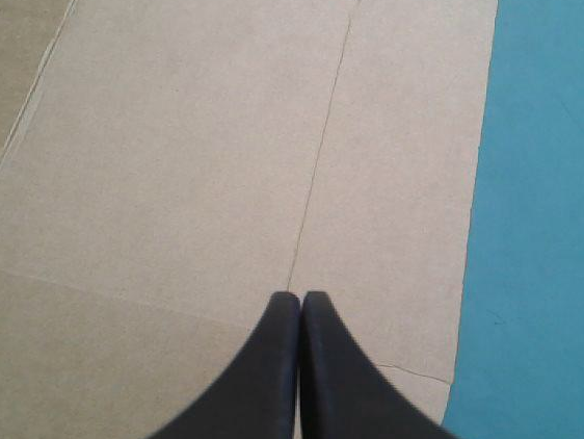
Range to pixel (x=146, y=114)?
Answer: 328mm
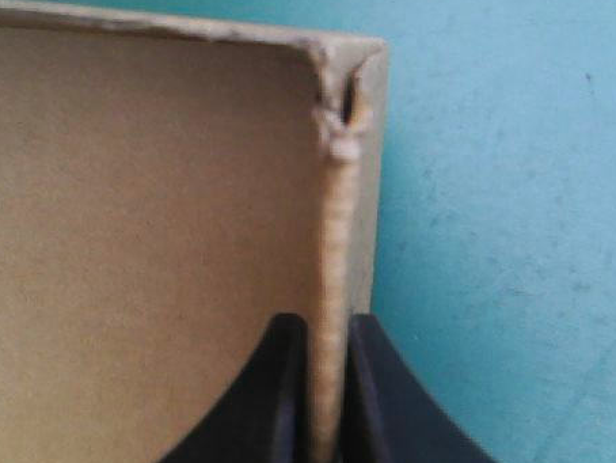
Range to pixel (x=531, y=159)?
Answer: 213mm
